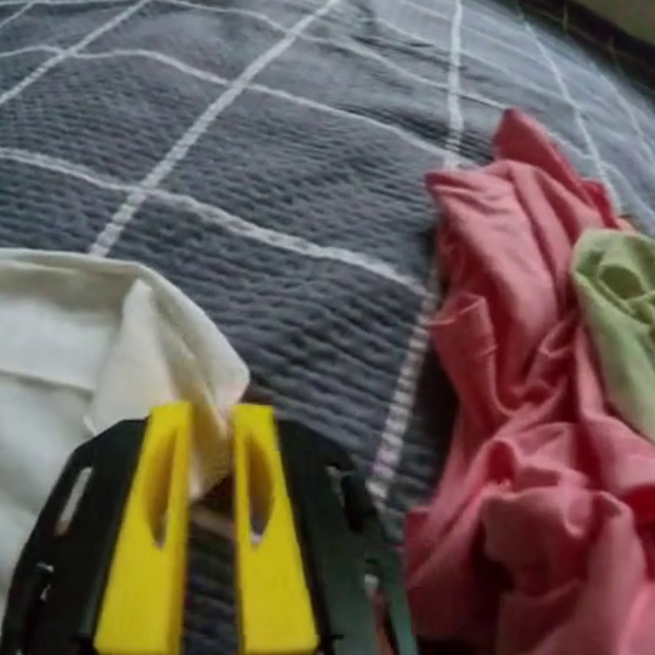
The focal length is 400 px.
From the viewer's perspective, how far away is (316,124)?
307mm

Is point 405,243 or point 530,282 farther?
point 405,243

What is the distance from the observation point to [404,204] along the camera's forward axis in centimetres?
27.8

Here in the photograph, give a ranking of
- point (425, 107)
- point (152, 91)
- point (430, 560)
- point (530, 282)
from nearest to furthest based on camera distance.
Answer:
point (430, 560) < point (530, 282) < point (152, 91) < point (425, 107)

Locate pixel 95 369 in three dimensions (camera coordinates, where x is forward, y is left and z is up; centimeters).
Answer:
(15.5, 10.0, -1.6)

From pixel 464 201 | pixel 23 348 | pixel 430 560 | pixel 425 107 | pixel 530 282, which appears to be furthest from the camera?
pixel 425 107

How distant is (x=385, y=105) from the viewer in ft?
1.148

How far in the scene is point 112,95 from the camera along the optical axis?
0.273m

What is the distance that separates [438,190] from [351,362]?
5.06 inches

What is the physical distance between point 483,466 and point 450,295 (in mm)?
108

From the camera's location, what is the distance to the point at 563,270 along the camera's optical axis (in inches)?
8.10

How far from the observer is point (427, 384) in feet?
0.691

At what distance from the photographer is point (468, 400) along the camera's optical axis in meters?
0.190

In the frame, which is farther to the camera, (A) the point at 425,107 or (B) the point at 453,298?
(A) the point at 425,107

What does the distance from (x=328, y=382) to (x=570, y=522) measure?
12.7cm

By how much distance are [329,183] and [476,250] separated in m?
0.110

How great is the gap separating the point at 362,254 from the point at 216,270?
0.086 meters

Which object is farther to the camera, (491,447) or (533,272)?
(533,272)

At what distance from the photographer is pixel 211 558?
0.140 metres

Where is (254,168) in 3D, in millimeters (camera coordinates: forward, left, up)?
(261, 44, 107)

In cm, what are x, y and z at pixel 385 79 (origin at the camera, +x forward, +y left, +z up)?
(38.4, -7.0, 25.2)

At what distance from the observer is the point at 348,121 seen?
1.048 ft

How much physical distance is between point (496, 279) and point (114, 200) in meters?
0.218
